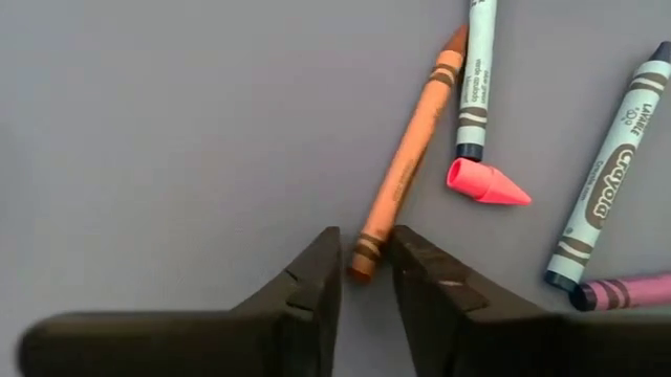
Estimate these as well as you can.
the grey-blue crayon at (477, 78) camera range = 109 mm
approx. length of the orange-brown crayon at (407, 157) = 93 mm
